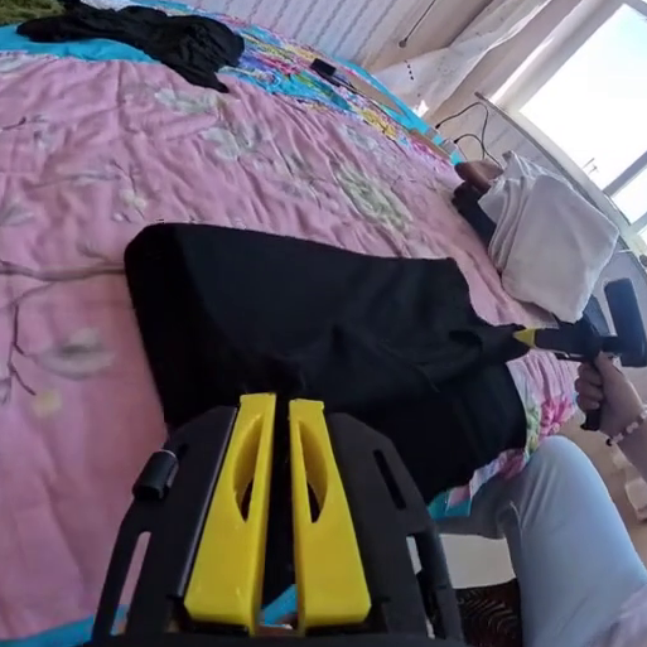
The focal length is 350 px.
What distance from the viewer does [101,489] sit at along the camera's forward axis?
19.4cm

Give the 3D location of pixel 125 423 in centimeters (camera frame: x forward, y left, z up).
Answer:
(23.0, 14.7, -7.0)

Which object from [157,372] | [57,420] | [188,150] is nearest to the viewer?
[57,420]

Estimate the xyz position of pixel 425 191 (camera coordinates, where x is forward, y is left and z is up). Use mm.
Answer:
(984, -292, 385)

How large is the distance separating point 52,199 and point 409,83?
8.712 feet

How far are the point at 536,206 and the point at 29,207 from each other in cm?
103.3

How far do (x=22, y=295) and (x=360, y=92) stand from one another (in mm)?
1749

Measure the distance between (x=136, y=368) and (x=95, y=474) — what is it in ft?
0.302

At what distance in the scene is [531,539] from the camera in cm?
48.1

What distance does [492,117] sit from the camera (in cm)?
224.9

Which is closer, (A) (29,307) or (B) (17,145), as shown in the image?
(A) (29,307)

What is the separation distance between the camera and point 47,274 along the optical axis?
257 mm

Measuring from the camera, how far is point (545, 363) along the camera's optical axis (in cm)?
75.3

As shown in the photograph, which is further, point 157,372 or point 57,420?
point 157,372

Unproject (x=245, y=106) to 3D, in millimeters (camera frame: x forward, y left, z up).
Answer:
(710, 158, 485)

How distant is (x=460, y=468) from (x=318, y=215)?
0.449 m

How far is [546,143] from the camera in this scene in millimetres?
2108

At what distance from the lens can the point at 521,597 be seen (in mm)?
412

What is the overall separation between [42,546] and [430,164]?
1513mm

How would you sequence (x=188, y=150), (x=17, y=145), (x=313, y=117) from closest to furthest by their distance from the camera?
(x=17, y=145) → (x=188, y=150) → (x=313, y=117)

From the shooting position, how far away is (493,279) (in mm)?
852

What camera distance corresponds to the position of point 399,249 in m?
0.658
